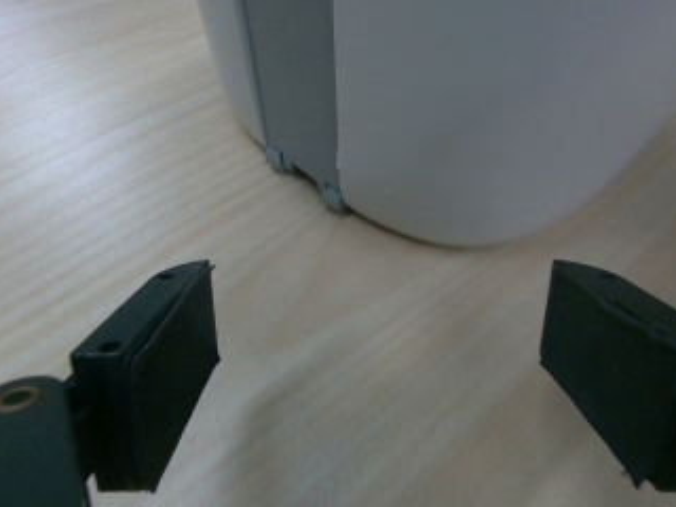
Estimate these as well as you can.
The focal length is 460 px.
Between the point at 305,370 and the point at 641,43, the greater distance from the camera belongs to the point at 305,370.
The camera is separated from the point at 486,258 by 0.158 m.
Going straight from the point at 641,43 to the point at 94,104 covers 0.210 m.
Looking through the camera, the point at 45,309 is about 0.147 m away.
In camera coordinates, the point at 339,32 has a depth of 0.116 m.
